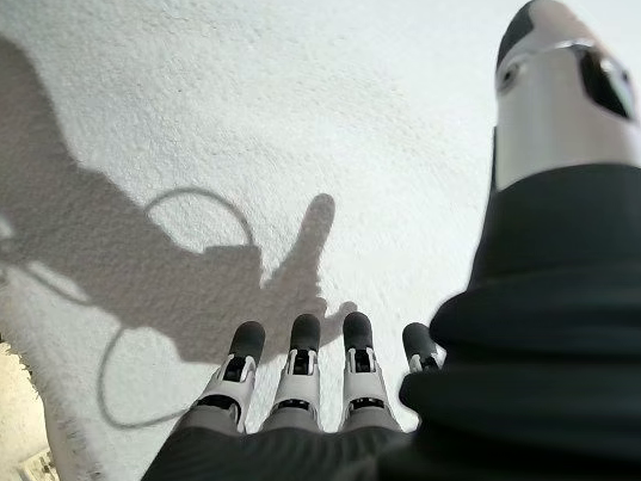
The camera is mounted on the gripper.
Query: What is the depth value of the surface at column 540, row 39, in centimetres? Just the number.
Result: 6.6
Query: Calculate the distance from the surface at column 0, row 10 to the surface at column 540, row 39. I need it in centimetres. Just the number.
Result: 36.5
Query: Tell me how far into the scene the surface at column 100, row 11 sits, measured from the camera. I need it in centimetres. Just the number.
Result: 27.0
